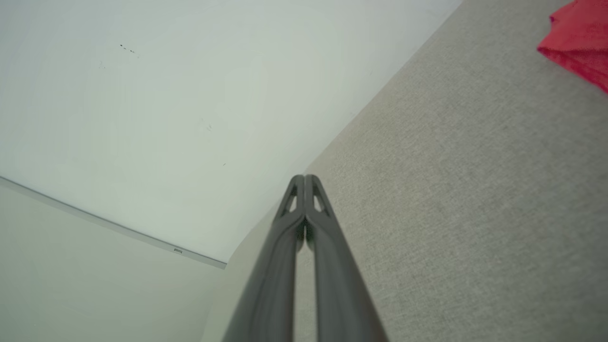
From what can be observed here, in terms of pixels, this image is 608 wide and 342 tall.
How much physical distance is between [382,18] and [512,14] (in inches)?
12.44

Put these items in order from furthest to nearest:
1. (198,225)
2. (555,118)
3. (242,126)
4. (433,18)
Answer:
(198,225) → (242,126) → (433,18) → (555,118)

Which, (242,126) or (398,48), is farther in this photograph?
(242,126)

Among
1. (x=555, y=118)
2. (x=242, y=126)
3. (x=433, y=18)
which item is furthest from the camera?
(x=242, y=126)

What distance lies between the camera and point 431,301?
168mm

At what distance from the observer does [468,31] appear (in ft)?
0.91

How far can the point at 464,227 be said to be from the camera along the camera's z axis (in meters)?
0.17

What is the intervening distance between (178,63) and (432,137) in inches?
24.18

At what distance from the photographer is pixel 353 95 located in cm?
59.8

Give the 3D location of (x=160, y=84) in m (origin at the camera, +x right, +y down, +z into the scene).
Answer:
(-0.386, -0.221, 0.621)

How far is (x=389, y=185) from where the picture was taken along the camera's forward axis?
0.26 m

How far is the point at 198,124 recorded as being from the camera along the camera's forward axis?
0.69m

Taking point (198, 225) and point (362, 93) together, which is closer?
point (362, 93)

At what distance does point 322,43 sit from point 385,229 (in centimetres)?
46.0

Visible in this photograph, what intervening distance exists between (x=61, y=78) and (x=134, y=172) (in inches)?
13.65

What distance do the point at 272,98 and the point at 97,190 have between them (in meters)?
0.80

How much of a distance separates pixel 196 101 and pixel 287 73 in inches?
10.69

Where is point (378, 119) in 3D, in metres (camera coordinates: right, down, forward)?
(0.117, -0.072, 0.357)

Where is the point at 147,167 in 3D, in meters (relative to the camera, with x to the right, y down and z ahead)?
(-0.550, 0.005, 0.806)

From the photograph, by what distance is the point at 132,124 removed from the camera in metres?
0.70

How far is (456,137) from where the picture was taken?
0.696ft

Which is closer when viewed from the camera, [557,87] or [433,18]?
[557,87]

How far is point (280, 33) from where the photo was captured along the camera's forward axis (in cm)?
52.6
